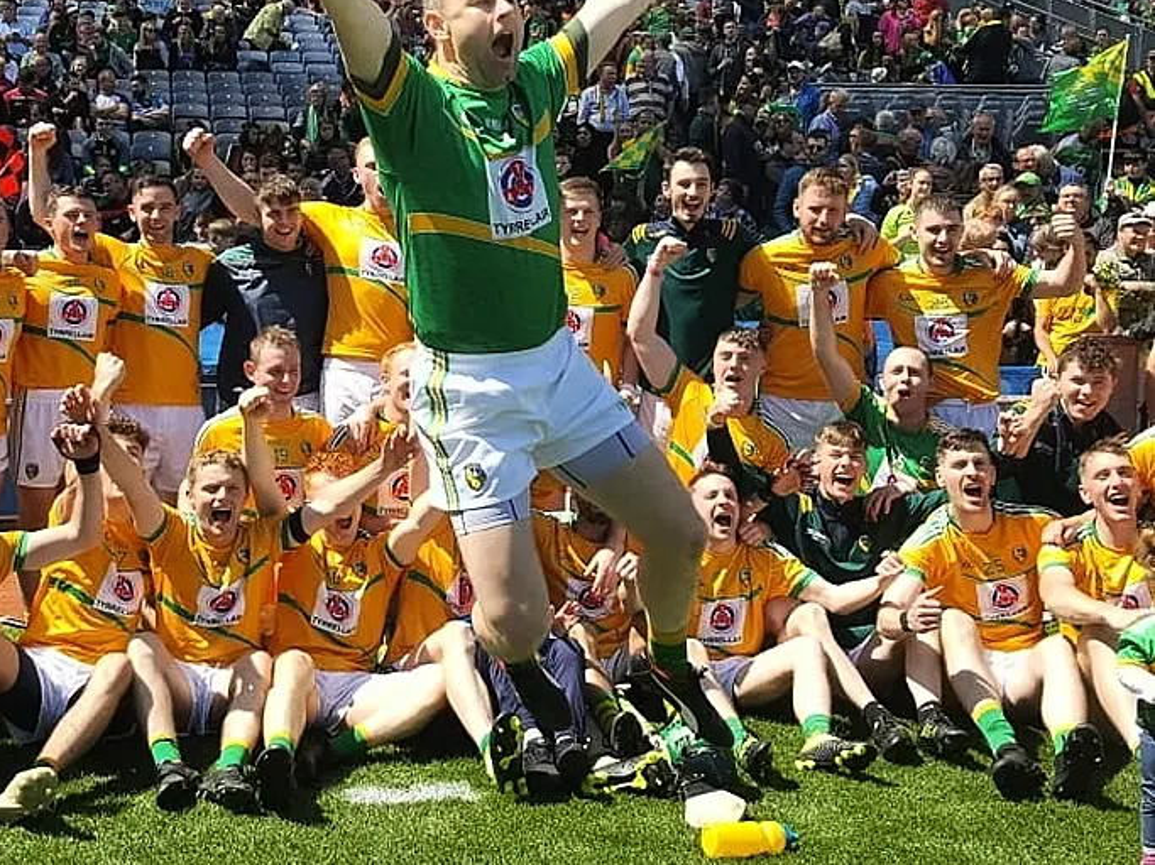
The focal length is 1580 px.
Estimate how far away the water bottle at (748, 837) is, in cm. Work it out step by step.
Edges: (699, 843), (797, 835)
Physical size ≈ 27.6 cm
Size in the image = √((797 − 699)² + (843 − 835)²) = 98 px
Depth = focal length × physical size ÷ size in the image = 1580 × 27.6 ÷ 98 = 445.0 cm
